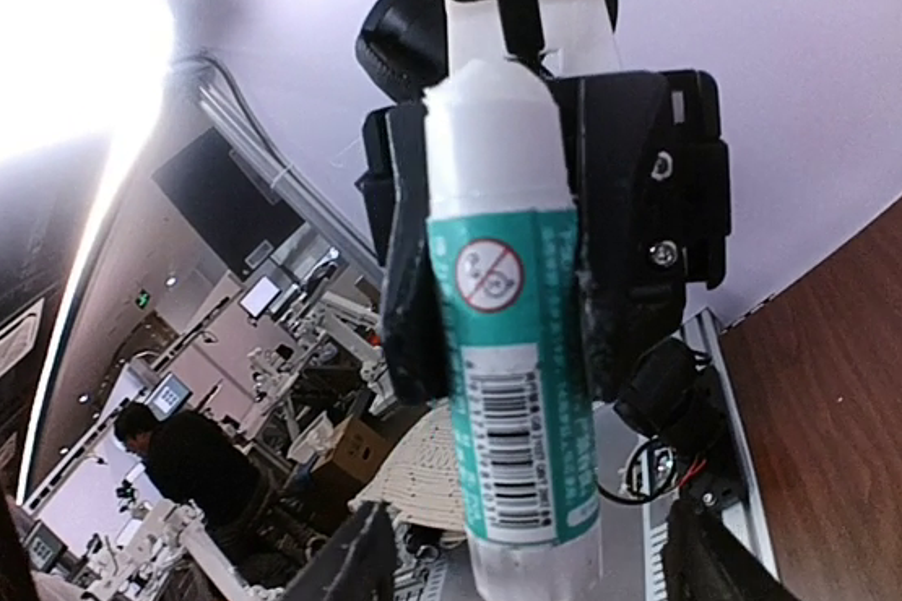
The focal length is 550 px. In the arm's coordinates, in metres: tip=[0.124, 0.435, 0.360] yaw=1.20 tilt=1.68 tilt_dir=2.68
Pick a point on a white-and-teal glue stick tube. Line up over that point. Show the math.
White-and-teal glue stick tube: pixel (511, 338)
Spot straight below the gripper: below the picture
Error right in the picture: about 0.028 m
Error up in the picture: about -0.006 m, after correcting for the viewing angle (in raw pixels, the point is above the landing spot)
Picture right, in the arm's axes = (cos(yaw), sin(yaw)) = (cos(1.20), sin(1.20)) = (0.362, 0.932)
Picture up, in the arm's axes = (-sin(yaw), cos(yaw)) = (-0.932, 0.362)
Move = error right * picture right + error up * picture up = 0.028 * (0.362, 0.932) + (-0.006) * (-0.932, 0.362) = (0.016, 0.024) m
New position = tip + move = (0.124, 0.435) + (0.016, 0.024) = (0.140, 0.459) m
Distance to move = sqrt(0.016^2 + 0.024^2) = 0.029 m
Lined up before the move (within 0.02 m)? 0.029 >= 0.02, so no
